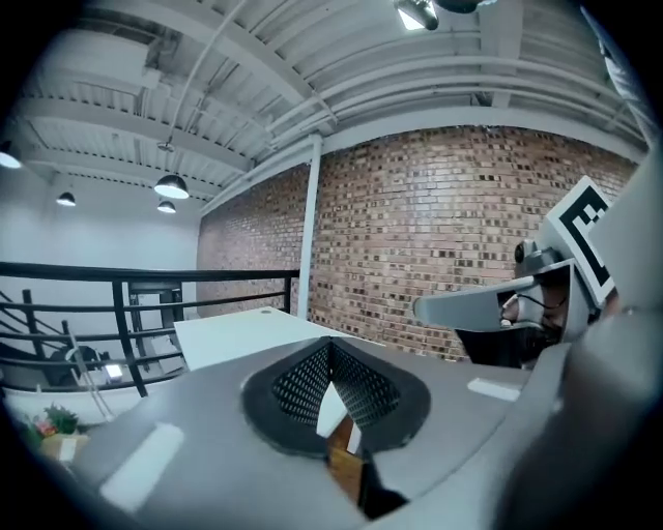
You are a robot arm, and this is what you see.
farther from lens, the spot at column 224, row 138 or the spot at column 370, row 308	spot at column 224, row 138
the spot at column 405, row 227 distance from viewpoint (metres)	1.19
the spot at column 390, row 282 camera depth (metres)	1.25
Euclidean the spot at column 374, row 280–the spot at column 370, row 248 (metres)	0.28
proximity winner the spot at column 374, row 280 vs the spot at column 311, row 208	spot at column 374, row 280
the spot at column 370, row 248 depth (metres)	1.35
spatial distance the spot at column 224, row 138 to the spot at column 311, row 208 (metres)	2.23
